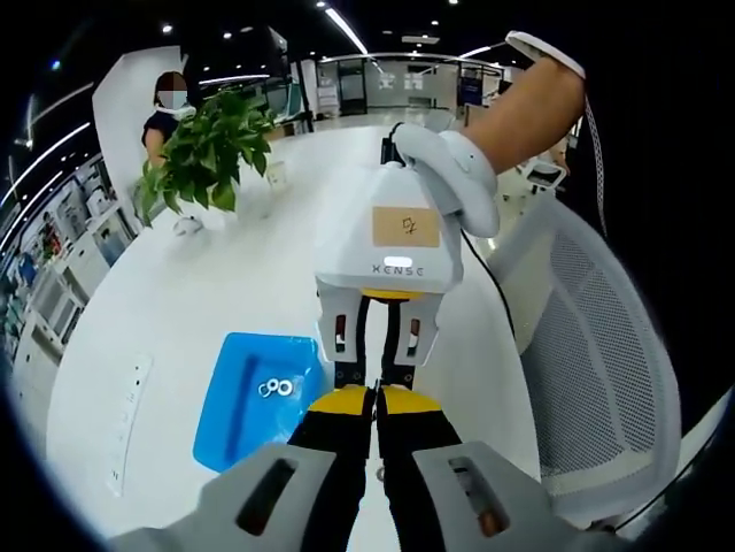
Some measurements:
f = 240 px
<question>The potted green plant at pixel [208, 144] — depth?
A) 21.7in B) 13.6in</question>
<answer>B) 13.6in</answer>
<question>So how long's the tan sticker at pixel [399, 227]? Use inches.</question>
<answer>1.0in</answer>
<question>distance from camera to the blue container at pixel [269, 378]?
A) 22.7in B) 10.5in</question>
<answer>B) 10.5in</answer>
